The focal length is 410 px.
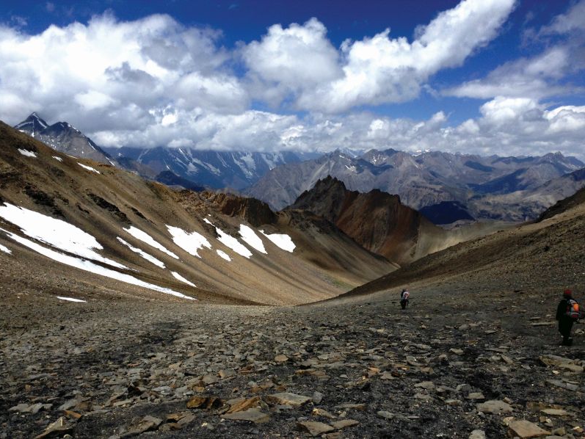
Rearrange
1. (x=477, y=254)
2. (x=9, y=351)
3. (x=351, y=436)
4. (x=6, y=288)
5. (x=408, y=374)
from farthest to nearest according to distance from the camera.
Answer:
(x=477, y=254) → (x=6, y=288) → (x=9, y=351) → (x=408, y=374) → (x=351, y=436)

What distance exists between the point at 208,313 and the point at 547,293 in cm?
2042

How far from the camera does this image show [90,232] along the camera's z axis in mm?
61032

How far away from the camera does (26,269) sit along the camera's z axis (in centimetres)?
3304

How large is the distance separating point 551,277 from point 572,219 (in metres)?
16.4

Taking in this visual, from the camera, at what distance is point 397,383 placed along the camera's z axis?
34.2 ft

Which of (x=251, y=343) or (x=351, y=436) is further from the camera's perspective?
(x=251, y=343)

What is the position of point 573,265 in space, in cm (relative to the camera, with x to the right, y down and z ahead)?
(1817, 297, 2631)

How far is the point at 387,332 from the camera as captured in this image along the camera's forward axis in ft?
54.6

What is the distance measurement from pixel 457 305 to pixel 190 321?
14627 mm

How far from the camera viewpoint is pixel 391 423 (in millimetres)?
8259

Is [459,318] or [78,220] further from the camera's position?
[78,220]

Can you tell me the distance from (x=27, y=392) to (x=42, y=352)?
4643 mm

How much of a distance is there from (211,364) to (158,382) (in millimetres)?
1957

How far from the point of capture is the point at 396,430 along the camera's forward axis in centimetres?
798

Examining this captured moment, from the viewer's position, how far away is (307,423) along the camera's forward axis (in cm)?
817

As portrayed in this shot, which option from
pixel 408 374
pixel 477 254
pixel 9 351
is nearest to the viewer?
pixel 408 374

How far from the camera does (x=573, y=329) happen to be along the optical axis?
14290mm

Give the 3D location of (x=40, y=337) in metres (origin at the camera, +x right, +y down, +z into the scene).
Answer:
(-10.93, 5.12, 17.64)

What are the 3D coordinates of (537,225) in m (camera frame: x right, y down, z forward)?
(29.43, 0.67, 48.87)

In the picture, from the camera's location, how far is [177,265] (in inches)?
2669

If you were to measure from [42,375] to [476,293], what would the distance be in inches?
939

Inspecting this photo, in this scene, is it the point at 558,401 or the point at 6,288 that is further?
the point at 6,288
